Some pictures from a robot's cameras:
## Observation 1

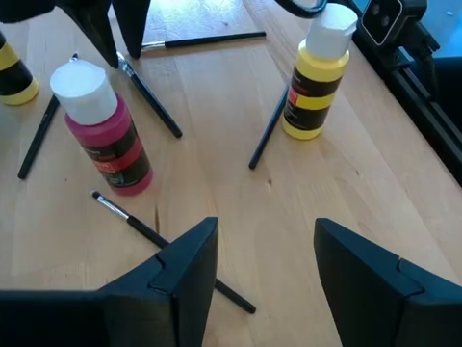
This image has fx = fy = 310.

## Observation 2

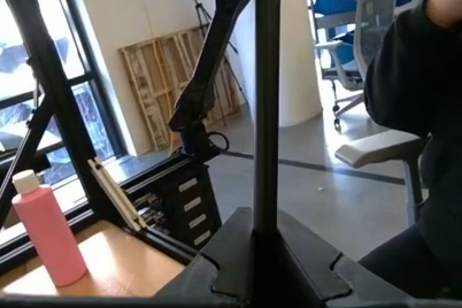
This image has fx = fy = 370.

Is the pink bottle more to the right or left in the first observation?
Left

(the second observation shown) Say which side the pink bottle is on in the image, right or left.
Left

